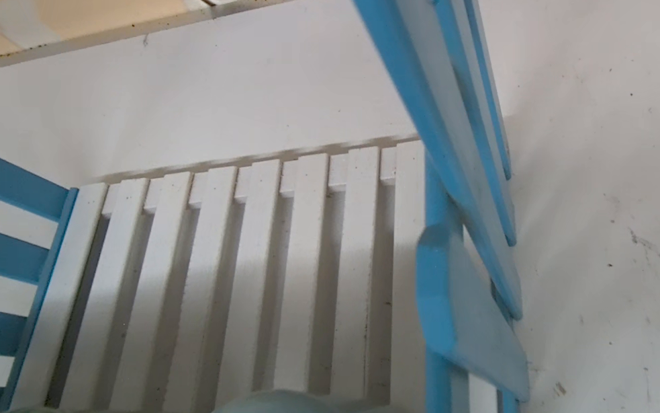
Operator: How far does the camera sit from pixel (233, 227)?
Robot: 32.5 centimeters
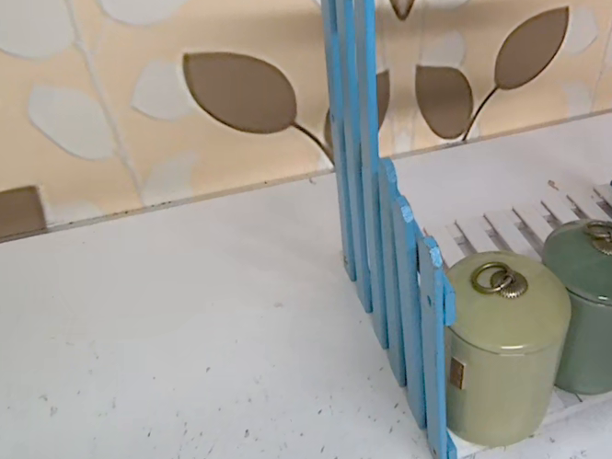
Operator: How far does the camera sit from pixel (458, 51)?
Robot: 66.8 centimeters
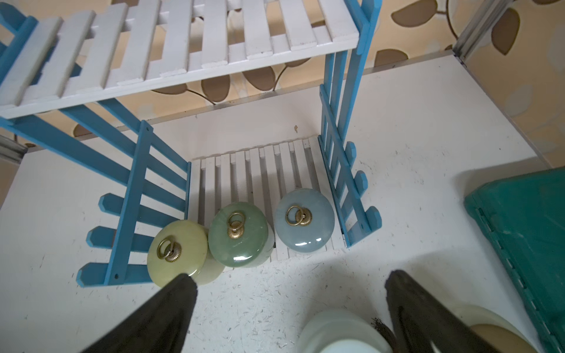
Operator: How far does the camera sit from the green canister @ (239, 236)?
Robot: 25.6 centimeters
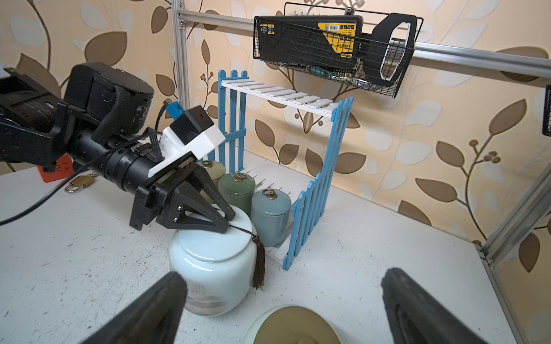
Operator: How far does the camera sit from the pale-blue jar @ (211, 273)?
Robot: 25.2 centimeters
